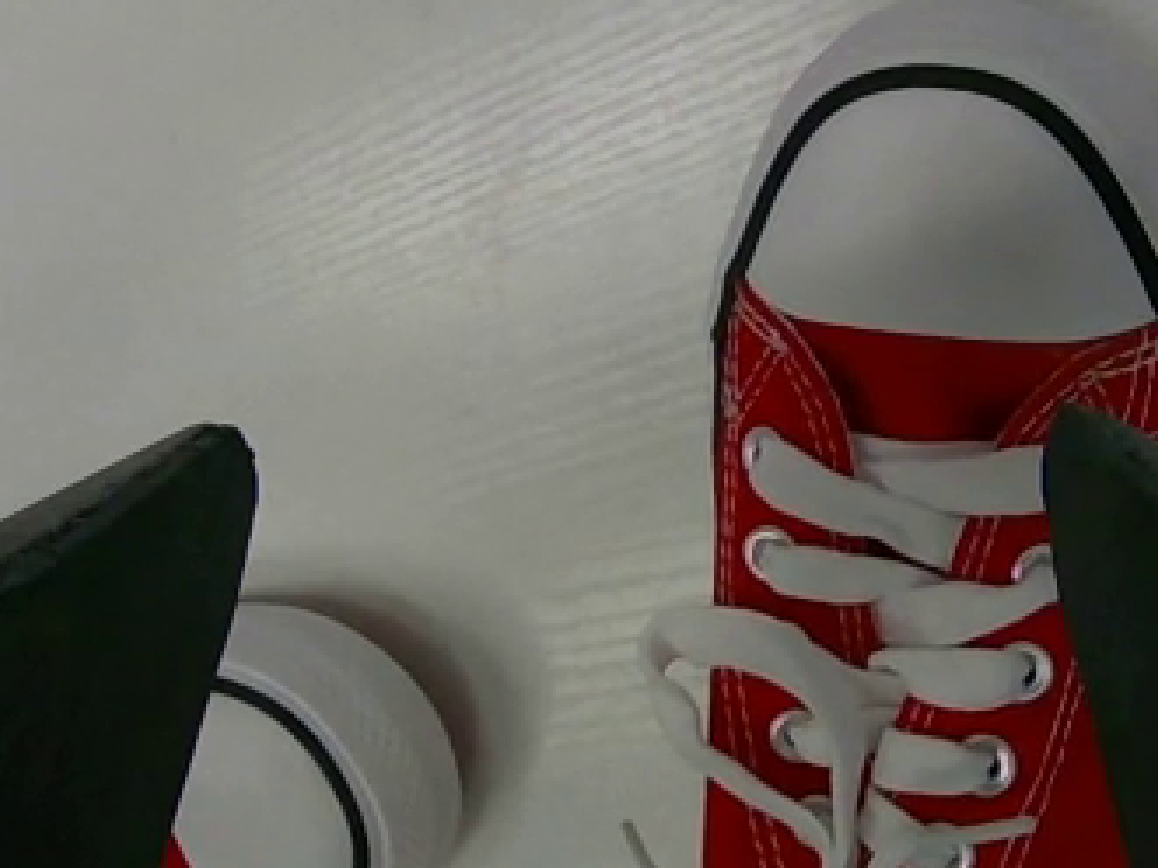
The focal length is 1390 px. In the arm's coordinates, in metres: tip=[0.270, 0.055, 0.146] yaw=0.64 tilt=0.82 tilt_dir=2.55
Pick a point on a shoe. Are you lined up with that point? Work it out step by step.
Shoe: pixel (953, 232)
Spot straight below the gripper: (824, 338)
Offset right in the picture: about 0.020 m
Offset up in the picture: about 0.017 m
Picture right, in the arm's axes = (cos(yaw), sin(yaw)) = (cos(0.64), sin(0.64)) = (0.802, 0.597)
Picture up, in the arm's axes = (-sin(yaw), cos(yaw)) = (-0.597, 0.802)
Move = offset right * picture right + offset up * picture up = 0.020 * (0.802, 0.597) + 0.017 * (-0.597, 0.802) = (0.006, 0.026) m
Goal = tip + move = (0.270, 0.055) + (0.006, 0.026) = (0.276, 0.081) m
Distance to move = sqrt(0.006^2 + 0.026^2) = 0.027 m
Lined up (within 0.02 m)? 0.027 >= 0.02, so no
